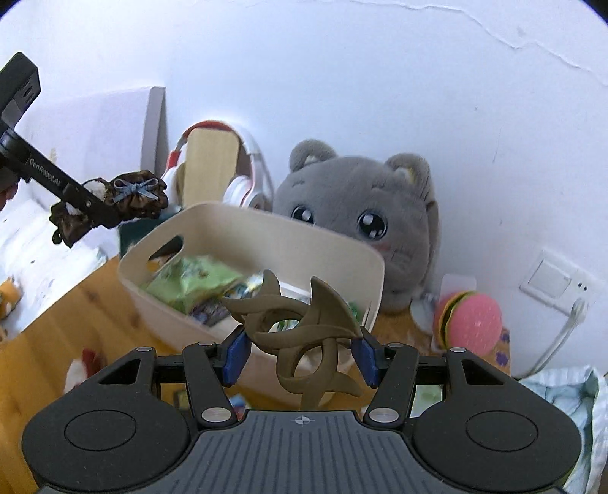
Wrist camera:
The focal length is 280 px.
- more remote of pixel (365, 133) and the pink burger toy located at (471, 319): pixel (365, 133)
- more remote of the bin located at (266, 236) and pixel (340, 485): the bin located at (266, 236)
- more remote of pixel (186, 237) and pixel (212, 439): pixel (186, 237)
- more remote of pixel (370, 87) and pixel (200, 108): pixel (200, 108)
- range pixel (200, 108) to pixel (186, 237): 27.9cm
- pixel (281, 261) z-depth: 42.6cm
